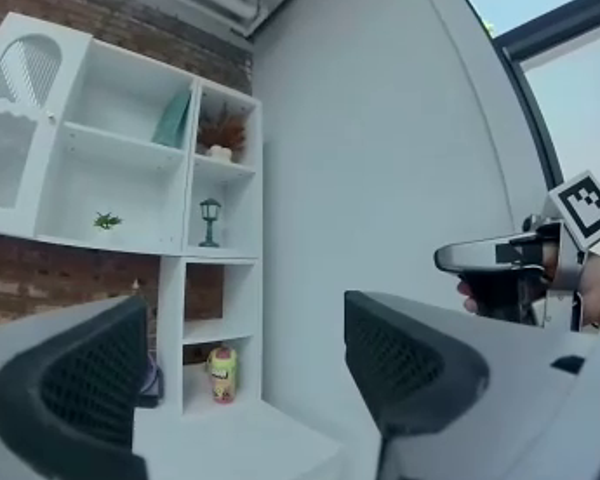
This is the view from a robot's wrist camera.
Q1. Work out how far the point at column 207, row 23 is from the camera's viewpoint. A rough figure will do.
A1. Approximately 115 centimetres.

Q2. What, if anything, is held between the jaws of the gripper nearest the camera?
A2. The gripper's jaws are open and hold nothing.

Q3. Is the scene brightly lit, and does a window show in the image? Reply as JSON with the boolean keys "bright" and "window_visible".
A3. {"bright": true, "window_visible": true}

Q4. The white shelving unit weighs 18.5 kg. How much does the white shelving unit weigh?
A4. The white shelving unit weighs 18.5 kg.

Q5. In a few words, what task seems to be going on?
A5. Handling items around a white shelf

